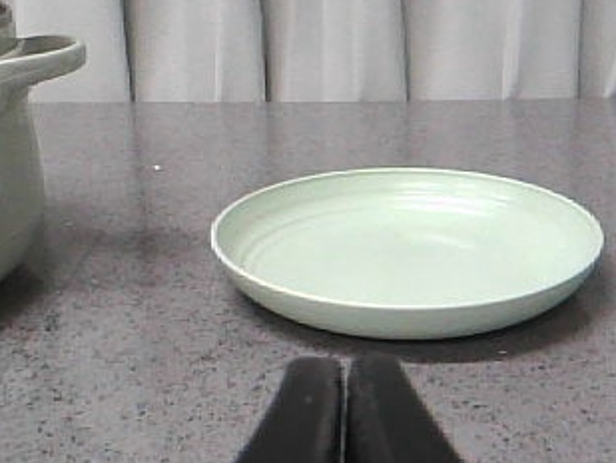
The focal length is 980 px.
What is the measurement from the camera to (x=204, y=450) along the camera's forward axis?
1.213 ft

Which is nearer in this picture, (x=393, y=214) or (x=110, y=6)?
(x=393, y=214)

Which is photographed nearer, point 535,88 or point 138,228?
point 138,228

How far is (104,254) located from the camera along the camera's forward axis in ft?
1.807

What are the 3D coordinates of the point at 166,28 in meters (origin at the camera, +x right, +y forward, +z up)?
(-0.127, 0.890, 0.183)

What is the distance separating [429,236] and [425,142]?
0.230 metres

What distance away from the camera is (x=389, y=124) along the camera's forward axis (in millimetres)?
811

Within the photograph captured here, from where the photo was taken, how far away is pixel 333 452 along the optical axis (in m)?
0.095

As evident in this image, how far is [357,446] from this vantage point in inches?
3.82

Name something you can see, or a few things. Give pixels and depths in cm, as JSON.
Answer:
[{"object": "green plate", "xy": [407, 250], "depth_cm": 52.4}]

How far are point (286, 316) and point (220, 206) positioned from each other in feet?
0.623

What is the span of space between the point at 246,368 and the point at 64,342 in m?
0.089

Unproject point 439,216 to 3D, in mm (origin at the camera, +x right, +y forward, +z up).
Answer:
(75, 558, 8)

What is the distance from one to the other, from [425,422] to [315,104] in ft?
2.617

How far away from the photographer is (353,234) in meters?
0.544

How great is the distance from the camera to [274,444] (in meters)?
0.095

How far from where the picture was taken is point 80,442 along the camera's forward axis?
14.90 inches

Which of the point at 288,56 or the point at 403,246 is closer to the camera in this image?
the point at 403,246
